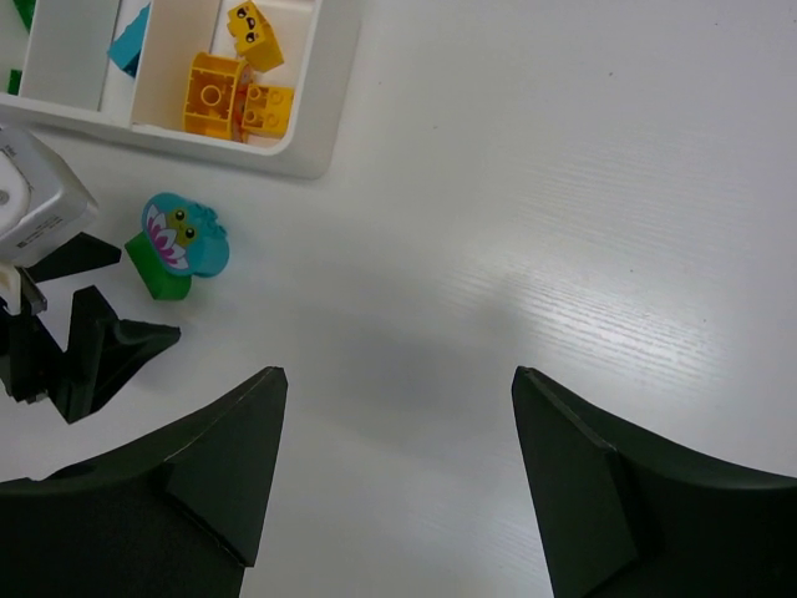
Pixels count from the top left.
**Question:** Sweeping your eyes across from the right edge, would the cyan-blue lego at (187, 236) be seen before or after the midpoint?
**Answer:** After

**Question:** Which way, right or left, should the robot turn its wrist to bring the white tray at (72, 90) to the middle of the picture?
**Answer:** Left

**Question:** If this picture were projected onto a translucent screen, which side would the cyan-blue lego at (187, 236) be on for someone watching from behind it: right or left?
**Answer:** Right

